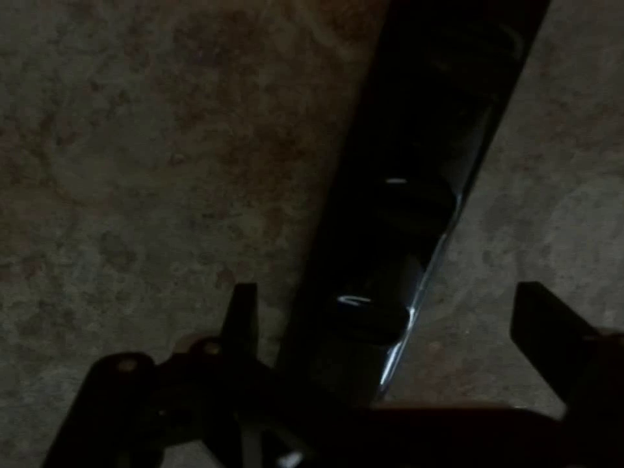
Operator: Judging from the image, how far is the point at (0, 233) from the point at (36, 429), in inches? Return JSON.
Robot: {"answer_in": 3.6}
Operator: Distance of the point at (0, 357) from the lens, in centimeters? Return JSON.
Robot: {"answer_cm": 18.7}
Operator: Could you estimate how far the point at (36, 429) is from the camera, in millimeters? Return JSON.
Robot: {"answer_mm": 203}
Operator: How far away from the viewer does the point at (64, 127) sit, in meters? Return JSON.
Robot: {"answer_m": 0.158}
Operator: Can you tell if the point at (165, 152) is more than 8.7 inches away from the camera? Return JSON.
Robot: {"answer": false}
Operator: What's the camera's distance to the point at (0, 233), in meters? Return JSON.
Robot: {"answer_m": 0.168}
